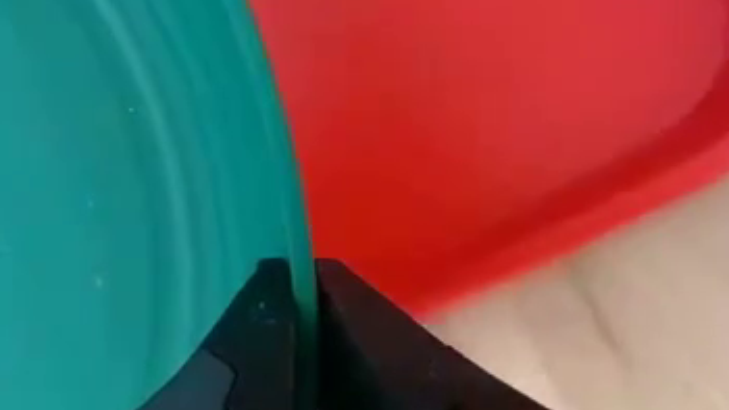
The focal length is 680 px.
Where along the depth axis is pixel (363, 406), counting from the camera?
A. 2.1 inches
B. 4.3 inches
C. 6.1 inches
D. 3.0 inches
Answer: D
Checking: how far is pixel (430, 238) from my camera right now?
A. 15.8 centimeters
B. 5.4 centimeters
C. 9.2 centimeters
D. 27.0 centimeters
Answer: D
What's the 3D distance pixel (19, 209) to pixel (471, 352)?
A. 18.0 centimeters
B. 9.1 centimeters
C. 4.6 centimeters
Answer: A
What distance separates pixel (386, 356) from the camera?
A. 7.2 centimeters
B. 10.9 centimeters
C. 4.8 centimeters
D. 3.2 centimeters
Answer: A
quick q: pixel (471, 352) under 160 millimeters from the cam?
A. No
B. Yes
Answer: A
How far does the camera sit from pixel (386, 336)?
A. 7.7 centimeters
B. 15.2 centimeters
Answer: A
